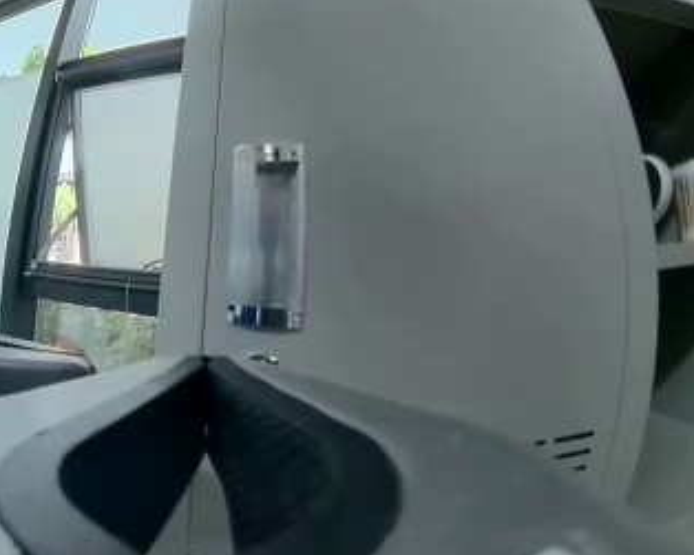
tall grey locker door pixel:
(432,175)
